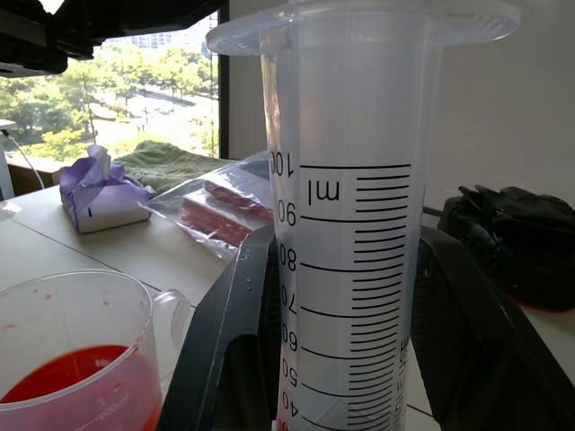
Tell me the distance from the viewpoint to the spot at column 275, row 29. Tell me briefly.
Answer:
Around 6.6 cm.
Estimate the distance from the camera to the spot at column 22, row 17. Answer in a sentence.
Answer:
That's 11.6 cm.
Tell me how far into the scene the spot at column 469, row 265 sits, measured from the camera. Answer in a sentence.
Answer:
It's roughly 6.8 cm from the lens.
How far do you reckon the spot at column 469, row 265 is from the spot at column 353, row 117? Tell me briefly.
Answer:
approx 3.6 cm
